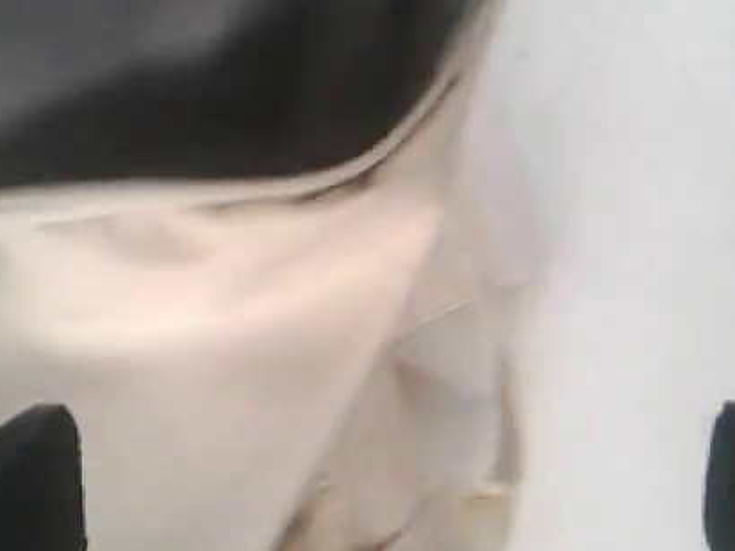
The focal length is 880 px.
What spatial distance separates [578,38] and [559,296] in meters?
0.114

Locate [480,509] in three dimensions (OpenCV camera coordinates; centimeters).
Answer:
(4.6, 9.4, 36.0)

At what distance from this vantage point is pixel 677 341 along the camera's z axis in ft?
1.251

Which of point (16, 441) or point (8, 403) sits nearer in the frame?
point (16, 441)

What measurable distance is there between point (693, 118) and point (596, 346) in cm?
11.1

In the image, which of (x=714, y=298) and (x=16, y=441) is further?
(x=714, y=298)

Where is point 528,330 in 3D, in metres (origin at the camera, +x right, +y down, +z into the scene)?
(0.068, 0.023, 0.369)

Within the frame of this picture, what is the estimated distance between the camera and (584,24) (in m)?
0.380

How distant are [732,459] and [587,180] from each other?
10.93 inches

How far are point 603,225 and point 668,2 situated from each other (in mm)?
106

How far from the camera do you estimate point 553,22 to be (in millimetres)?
378

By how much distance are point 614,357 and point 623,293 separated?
0.091 feet

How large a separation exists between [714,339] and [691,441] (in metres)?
0.045

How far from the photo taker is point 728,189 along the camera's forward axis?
1.270 ft

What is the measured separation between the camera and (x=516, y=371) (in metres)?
0.368

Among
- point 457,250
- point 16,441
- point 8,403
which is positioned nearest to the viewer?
point 16,441

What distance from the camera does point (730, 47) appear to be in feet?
1.285

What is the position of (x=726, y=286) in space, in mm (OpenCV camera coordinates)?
(158, 5, 386)

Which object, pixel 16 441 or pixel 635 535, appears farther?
pixel 635 535

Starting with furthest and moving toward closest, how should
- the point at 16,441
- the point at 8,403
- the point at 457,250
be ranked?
the point at 457,250
the point at 8,403
the point at 16,441

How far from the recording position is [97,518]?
265mm

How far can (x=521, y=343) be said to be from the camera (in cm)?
36.9

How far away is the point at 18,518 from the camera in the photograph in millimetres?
102
